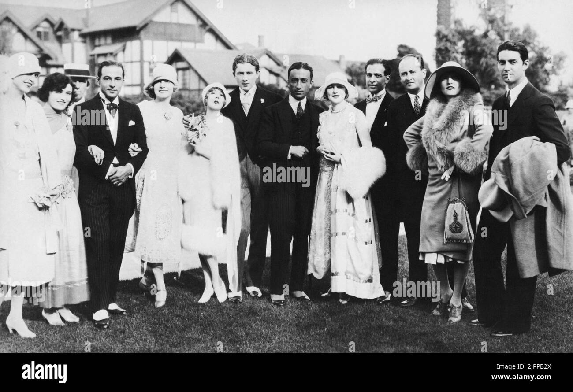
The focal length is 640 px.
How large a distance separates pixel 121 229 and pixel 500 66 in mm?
3531

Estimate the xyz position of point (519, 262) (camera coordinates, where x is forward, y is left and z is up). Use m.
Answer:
(5.21, -1.89, -0.54)

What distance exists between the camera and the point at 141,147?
229 inches

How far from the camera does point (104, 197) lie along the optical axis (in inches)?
220

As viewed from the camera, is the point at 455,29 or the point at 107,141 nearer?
the point at 107,141

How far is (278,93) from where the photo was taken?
713 cm

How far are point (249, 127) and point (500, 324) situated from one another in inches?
113

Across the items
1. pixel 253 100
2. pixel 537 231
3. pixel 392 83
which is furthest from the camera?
pixel 392 83

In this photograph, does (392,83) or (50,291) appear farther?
(392,83)

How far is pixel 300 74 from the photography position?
19.2 ft

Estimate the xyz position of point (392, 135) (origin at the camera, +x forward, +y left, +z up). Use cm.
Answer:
(601, -100, 57)

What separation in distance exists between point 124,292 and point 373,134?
2.85 m

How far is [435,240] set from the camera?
5.51m

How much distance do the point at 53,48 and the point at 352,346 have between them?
383 centimetres

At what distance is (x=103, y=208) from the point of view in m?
5.59

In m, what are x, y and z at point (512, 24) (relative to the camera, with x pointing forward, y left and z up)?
(6.27, -2.21, 1.67)

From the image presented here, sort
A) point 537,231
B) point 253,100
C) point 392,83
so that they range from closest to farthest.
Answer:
point 537,231 < point 253,100 < point 392,83

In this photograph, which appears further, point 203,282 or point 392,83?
point 392,83

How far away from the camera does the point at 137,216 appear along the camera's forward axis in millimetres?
6090

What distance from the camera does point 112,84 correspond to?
5605 mm

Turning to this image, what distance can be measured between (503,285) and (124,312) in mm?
3305

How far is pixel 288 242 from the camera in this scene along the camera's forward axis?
6.01 m

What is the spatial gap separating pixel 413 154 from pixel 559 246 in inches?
56.5
